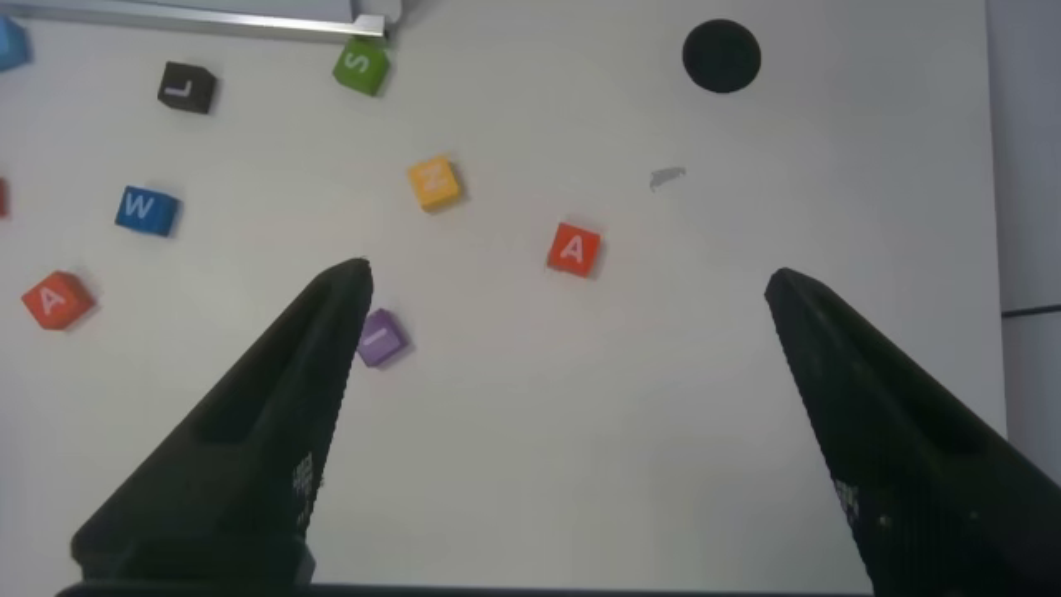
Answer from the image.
Distance of the yellow tile at pixel (433, 179) from the lens? Tell me briefly. -> Estimated at 37.3 cm.
How wide must the gripper open to fit around the yellow tile at pixel (433, 179)? Tell me briefly. -> About 2.9 cm, judging by the image.
How far is the block at pixel (57, 300) from me, looking through this camera? Tell me briefly. -> Roughly 36.6 cm.
